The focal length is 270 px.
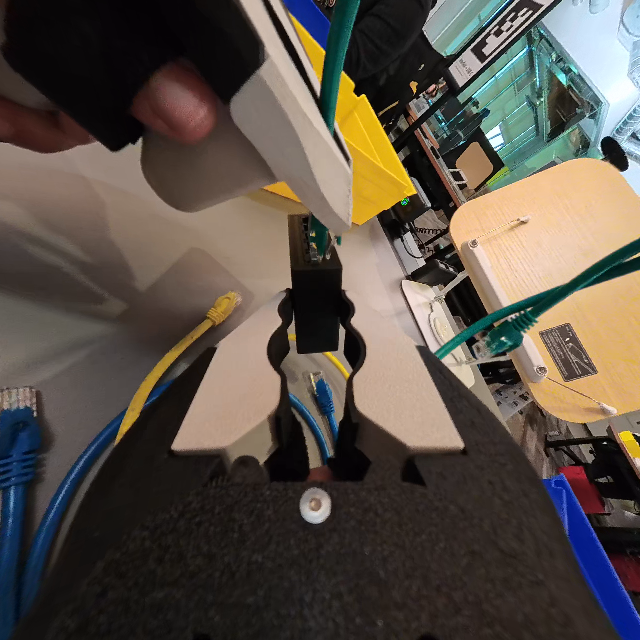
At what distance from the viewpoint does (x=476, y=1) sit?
171.82 inches

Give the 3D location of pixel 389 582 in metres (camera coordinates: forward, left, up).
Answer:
(0.041, -0.011, -0.040)

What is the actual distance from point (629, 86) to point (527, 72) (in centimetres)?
216.4

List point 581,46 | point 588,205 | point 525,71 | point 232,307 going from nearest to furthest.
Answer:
point 232,307
point 588,205
point 581,46
point 525,71

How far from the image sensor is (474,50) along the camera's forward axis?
2.769 feet

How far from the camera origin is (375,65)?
2.992 feet

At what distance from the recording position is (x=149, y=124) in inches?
2.75

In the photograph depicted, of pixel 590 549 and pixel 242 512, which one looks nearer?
pixel 242 512

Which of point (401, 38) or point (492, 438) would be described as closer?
point (492, 438)

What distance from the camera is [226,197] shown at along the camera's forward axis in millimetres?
91

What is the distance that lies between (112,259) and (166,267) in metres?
0.03

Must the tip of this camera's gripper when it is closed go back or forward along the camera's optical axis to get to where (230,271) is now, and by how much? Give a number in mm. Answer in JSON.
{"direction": "forward", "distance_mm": 79}

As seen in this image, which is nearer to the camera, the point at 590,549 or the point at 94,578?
the point at 94,578

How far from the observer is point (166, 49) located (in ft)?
0.20

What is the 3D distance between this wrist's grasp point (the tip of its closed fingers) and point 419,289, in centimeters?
44.9

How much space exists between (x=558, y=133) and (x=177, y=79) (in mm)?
7184

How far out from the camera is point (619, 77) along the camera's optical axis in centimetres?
342.0

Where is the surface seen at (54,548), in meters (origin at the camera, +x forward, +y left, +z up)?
(0.106, 0.105, -0.091)

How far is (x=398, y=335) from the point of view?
10.0 cm

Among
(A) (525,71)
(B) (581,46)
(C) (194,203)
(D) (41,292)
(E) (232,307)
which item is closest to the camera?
(C) (194,203)

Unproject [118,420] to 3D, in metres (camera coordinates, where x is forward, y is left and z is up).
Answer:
(0.134, 0.101, -0.050)

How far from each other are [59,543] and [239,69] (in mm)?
176

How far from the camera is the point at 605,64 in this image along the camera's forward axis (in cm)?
349.3

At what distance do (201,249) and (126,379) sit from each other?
4.57 inches

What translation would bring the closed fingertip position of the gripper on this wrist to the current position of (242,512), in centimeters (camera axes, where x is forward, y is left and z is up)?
(-10.4, 1.3, -5.0)

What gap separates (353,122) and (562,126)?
6.72 m

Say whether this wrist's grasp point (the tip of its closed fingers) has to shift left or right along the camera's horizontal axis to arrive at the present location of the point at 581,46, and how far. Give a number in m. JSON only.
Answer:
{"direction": "right", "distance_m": 3.527}
